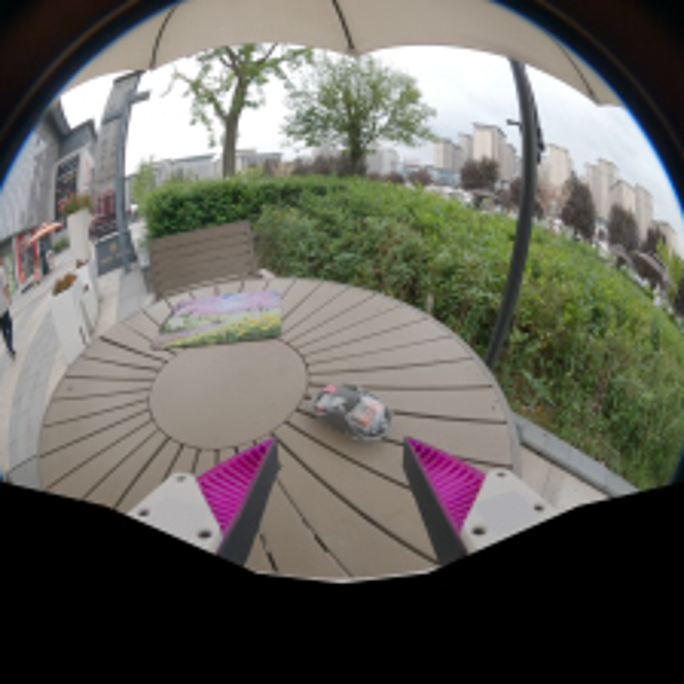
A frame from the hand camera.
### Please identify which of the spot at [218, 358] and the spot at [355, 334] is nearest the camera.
spot at [218, 358]

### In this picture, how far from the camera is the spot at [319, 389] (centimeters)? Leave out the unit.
36.5

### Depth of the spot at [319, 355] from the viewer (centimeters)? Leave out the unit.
43.1

